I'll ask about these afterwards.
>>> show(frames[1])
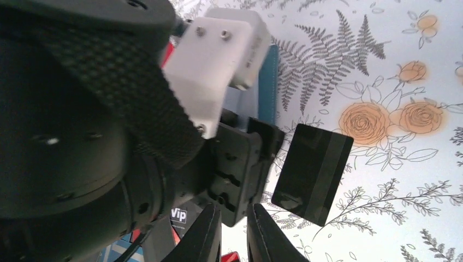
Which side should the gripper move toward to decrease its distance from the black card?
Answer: right
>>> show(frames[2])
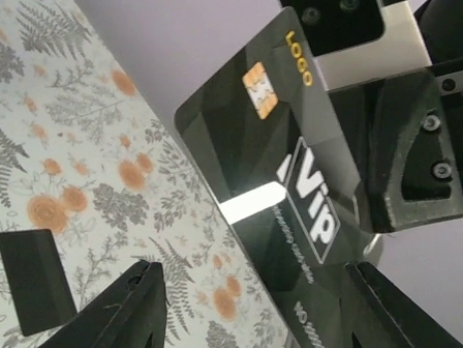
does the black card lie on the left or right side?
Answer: left
